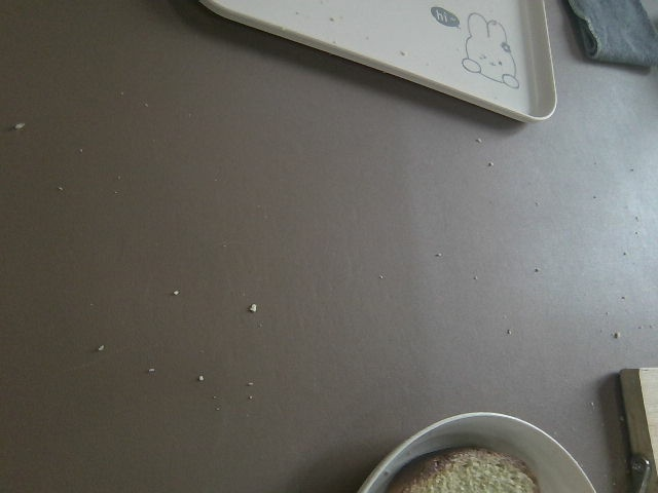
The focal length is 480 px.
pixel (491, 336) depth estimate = 12.5 in
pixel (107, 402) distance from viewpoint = 8.4 in
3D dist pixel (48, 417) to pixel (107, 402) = 0.9 in
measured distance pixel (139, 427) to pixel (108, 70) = 7.2 in
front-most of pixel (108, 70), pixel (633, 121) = pixel (108, 70)
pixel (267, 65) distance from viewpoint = 11.8 in
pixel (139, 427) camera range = 8.5 in
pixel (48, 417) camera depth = 8.0 in
